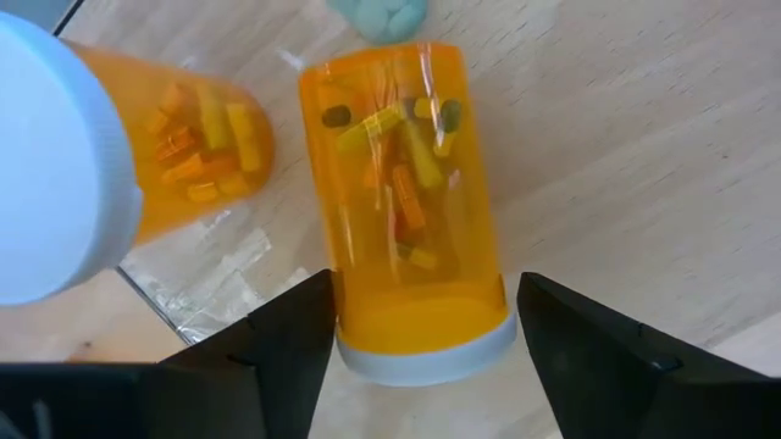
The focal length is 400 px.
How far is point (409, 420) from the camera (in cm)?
13.6
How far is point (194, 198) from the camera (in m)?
0.090
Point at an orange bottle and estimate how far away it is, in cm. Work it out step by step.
Pixel: (427, 318)
Opposite edges: (370, 49), (437, 381)
Size in the image = sqrt((437 - 370)**2 + (381 - 49)**2) = 339 px
Physical size ~ 7.6 cm
Depth = focal length * physical size / size in the image = 400 * 7.6 / 339 = 9.0 cm
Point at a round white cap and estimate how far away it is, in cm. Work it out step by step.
Pixel: (68, 189)
Opposite edges: (70, 50), (70, 285)
Size in the image = 285 - 50 = 235 px
Physical size ~ 3.5 cm
Depth = focal length * physical size / size in the image = 400 * 3.5 / 235 = 6.0 cm
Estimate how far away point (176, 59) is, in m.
0.115
